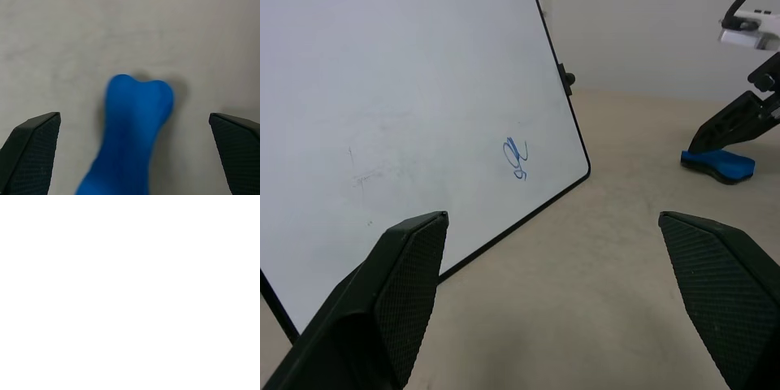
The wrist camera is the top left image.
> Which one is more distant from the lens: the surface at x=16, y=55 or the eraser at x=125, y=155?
The surface at x=16, y=55
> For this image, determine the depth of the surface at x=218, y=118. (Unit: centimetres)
Around 9.8 centimetres
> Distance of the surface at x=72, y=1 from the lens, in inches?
Around 5.8 inches
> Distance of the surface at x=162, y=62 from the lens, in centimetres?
Around 13.4 centimetres
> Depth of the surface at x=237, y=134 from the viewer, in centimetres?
Around 8.5 centimetres
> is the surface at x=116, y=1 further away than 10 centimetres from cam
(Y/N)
Y
